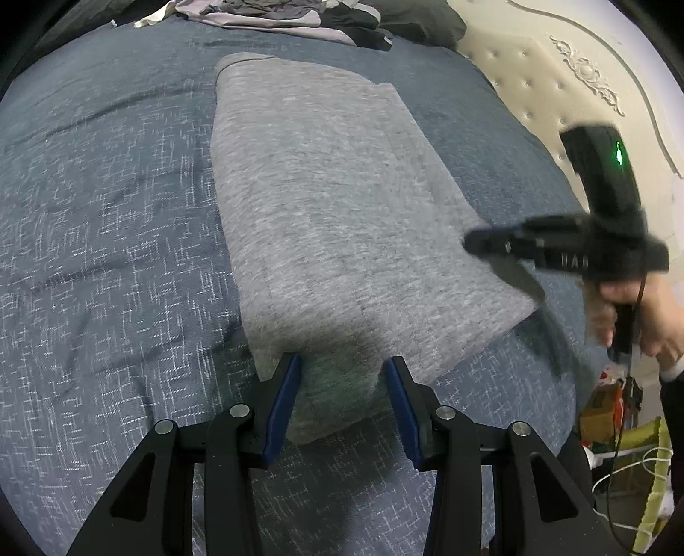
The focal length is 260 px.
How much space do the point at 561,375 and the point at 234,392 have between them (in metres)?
0.376

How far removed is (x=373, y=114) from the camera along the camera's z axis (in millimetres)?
201

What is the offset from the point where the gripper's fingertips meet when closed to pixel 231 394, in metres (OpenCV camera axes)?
(-0.064, 0.024, 0.005)

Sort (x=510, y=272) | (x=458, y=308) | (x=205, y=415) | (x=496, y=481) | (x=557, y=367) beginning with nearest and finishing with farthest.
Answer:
(x=496, y=481), (x=205, y=415), (x=458, y=308), (x=510, y=272), (x=557, y=367)

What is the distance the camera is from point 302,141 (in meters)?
0.161

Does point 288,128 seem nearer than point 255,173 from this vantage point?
No

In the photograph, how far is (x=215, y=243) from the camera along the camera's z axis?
0.515 feet

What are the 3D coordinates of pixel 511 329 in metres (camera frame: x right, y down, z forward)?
(0.174, 0.039, 0.231)

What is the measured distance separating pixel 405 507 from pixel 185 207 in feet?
0.845

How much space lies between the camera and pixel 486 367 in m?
0.200

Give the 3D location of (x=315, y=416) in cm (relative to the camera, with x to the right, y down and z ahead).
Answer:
(-1.4, 6.0, 11.7)

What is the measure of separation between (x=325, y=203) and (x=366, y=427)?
0.459 ft

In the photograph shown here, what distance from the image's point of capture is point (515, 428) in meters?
0.061

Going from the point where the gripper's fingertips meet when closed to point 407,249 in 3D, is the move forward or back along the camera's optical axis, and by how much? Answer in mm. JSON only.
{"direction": "forward", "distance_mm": 30}

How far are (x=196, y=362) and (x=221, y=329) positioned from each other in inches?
1.00

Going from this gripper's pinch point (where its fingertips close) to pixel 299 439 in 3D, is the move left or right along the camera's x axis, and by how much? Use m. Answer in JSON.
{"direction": "left", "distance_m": 0.022}

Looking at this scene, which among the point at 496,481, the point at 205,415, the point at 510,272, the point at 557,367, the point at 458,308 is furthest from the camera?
the point at 557,367

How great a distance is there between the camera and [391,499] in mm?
133

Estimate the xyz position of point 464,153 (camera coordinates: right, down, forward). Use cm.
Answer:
(19.0, -21.8, 34.1)

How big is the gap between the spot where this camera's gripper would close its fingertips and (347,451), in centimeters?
6.4

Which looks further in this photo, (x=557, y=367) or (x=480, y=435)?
(x=557, y=367)

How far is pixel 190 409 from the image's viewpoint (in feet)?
0.407

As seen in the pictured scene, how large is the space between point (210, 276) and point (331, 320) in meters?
0.084

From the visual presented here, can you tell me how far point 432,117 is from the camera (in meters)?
0.347

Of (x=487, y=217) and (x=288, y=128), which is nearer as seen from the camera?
(x=288, y=128)

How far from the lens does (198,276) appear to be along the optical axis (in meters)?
0.147

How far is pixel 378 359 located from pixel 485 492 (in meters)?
0.176
